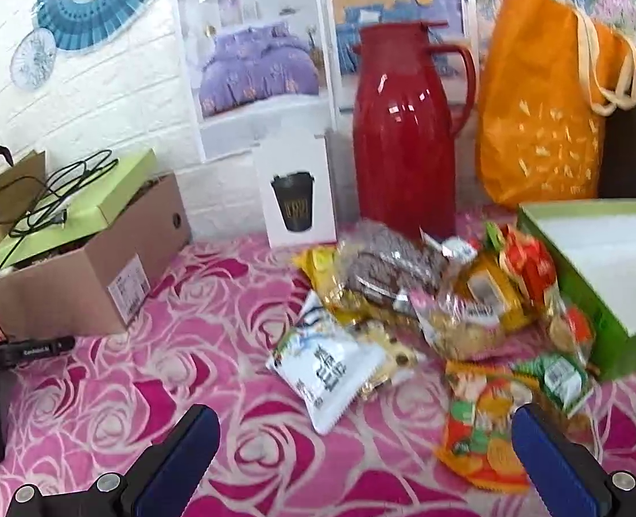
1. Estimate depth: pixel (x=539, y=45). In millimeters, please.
324 mm
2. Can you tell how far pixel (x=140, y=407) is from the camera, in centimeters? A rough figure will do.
29 cm
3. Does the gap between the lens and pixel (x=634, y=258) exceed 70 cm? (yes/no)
No
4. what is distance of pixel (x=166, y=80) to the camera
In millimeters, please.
467 mm
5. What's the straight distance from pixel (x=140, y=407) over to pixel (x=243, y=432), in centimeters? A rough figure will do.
12 cm
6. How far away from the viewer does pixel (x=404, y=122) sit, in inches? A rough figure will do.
16 in
